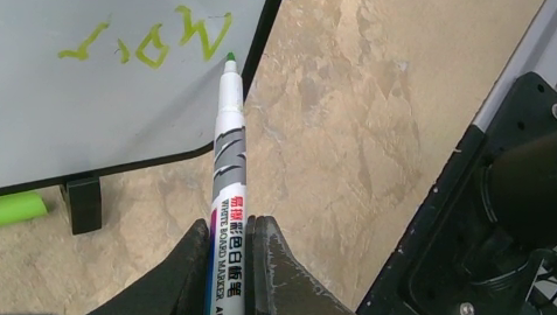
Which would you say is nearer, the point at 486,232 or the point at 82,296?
the point at 82,296

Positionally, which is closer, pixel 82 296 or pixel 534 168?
pixel 82 296

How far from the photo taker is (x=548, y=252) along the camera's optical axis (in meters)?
0.30

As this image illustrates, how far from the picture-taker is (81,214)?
0.21m

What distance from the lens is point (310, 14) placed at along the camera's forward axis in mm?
311

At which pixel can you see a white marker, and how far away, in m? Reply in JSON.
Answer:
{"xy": [227, 165], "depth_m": 0.145}

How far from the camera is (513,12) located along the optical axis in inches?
15.35

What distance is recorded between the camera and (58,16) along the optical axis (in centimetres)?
13.4

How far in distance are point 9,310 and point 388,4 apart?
285 millimetres

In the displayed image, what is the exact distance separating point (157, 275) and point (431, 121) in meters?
0.27

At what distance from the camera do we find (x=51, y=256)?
22.0 centimetres

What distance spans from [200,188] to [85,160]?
6.7 centimetres

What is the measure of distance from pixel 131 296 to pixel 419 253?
23.0 cm

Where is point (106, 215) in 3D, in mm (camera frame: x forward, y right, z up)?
(233, -80, -27)

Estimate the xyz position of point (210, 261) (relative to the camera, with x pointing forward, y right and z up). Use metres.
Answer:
(0.107, -0.014, -0.022)

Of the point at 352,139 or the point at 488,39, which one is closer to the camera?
the point at 352,139

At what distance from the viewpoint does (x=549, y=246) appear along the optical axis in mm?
297

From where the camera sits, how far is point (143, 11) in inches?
5.70
